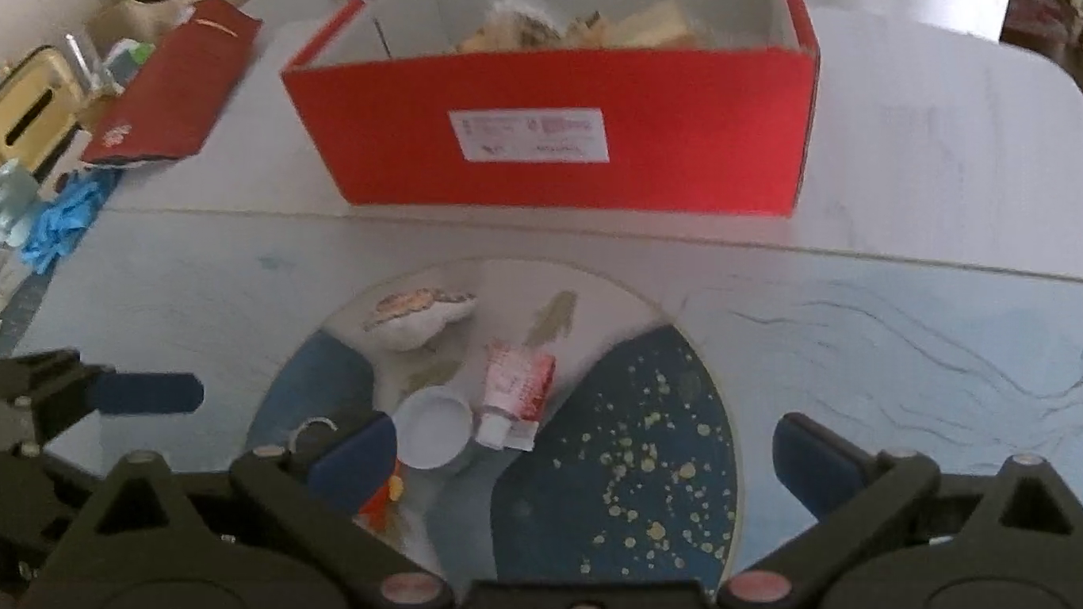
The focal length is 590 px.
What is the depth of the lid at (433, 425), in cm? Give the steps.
Actual size ~ 3.7 cm
Endpoints: (427, 387), (440, 468)
Apparent size = sqrt((440 - 427)**2 + (468 - 387)**2) = 82 px
Distance from the camera = focal length * actual size / apparent size = 590 * 3.7 / 82 = 26.6 cm
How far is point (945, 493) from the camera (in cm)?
7.5
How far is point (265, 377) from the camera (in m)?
0.29
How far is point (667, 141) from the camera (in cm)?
27.8
